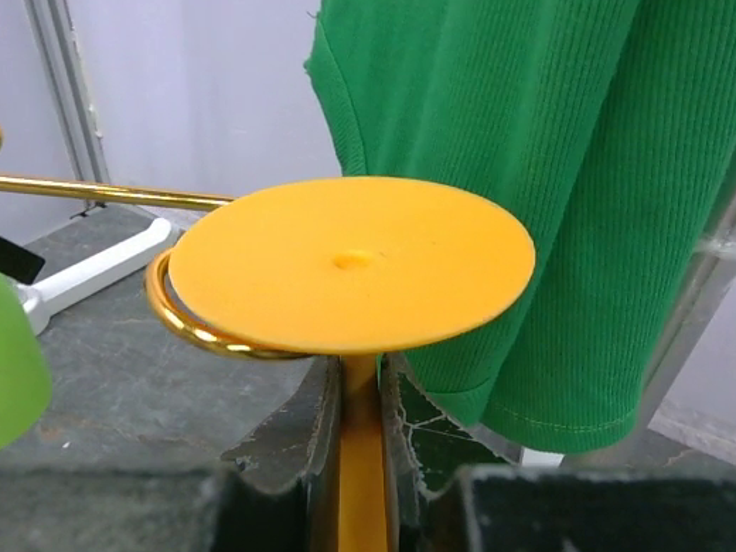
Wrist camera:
<question>Of the point at (595, 217) and the point at (331, 259), which is a longer way from the camera? Answer in a sentence.</question>
<answer>The point at (595, 217) is deeper.</answer>
<question>Give me the direct distance from the point at (595, 217) to the point at (282, 64). Tell me briefly.</question>
<answer>Around 40.9 centimeters, point to point.</answer>
<question>Distance, the point at (568, 91) to the point at (314, 68)? Tell me briefly.</question>
<answer>approx 14.2 centimeters</answer>
<question>What's the spatial distance between the point at (138, 95) and the point at (583, 47)? Tell me briefly.</question>
<answer>approx 61.5 centimeters</answer>
<question>Please report the distance between the lens and the point at (314, 68). Tell me briefly.</question>
<answer>23.4 centimeters or so.</answer>
<question>Tell me how far into the scene the point at (583, 47) sits, measured from the camera. Tell me briefly.</question>
<answer>About 11.0 centimeters.</answer>
<question>What's the camera depth reading for the point at (138, 95)? Answer in a sentence.</question>
<answer>The camera is 62.4 centimeters from the point at (138, 95).</answer>
<question>Work out how far the point at (282, 64) is from the camera's viewpoint. Tell me briefly.</question>
<answer>Maybe 48.7 centimeters.</answer>
